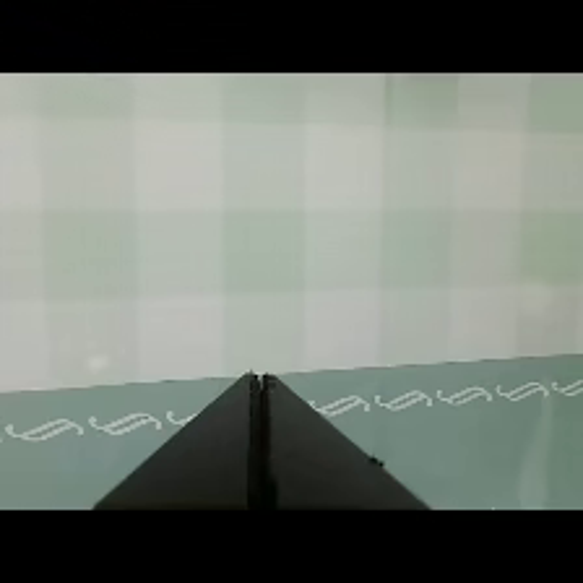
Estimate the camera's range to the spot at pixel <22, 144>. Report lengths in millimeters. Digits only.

262

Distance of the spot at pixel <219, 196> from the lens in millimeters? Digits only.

284

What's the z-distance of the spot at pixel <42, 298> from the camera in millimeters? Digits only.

271

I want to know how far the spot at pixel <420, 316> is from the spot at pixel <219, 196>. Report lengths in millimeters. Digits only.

117

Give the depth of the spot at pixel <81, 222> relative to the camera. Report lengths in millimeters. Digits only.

271

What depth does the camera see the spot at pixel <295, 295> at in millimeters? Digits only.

297

